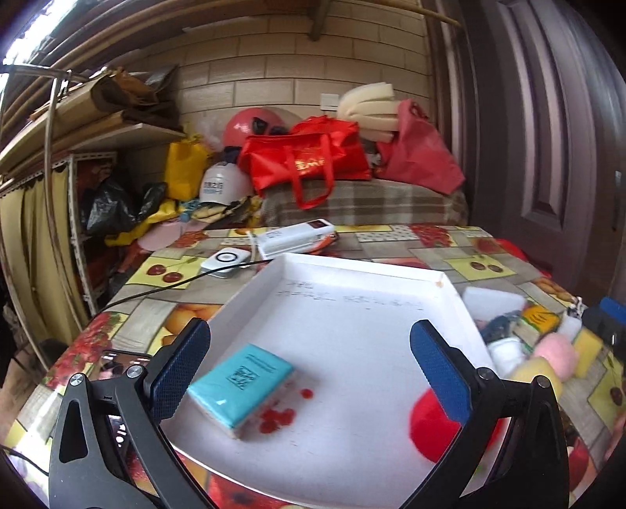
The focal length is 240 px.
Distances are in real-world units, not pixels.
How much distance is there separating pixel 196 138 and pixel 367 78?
803 millimetres

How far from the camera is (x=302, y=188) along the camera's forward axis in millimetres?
707

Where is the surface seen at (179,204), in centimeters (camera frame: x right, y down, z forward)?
(-48.7, -19.3, 79.6)

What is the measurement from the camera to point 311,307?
0.969 feet

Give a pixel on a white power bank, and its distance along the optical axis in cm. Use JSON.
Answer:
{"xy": [297, 237], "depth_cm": 44.5}

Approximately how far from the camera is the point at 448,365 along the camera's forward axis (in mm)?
70

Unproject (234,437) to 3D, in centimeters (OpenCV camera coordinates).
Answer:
(-5.2, 12.6, 12.7)

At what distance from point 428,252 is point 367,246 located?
0.137 m

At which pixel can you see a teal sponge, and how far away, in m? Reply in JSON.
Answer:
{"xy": [241, 383], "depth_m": 0.148}

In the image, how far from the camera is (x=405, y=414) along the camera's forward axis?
149mm

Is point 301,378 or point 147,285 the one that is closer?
point 301,378

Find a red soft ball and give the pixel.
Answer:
(432, 430)

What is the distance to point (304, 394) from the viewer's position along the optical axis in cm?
17.3

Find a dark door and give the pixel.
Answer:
(548, 137)

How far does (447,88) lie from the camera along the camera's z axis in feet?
2.366

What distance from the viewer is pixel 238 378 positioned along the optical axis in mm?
152

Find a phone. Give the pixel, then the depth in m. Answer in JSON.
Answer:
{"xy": [117, 360], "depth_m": 0.167}

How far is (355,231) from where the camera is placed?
1.904 feet

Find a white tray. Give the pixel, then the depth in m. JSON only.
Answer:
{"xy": [352, 281], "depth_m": 0.343}

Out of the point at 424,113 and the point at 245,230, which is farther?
the point at 424,113

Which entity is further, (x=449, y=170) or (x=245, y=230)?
(x=449, y=170)

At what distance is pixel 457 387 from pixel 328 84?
116.0 cm

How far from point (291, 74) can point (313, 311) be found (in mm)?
1053
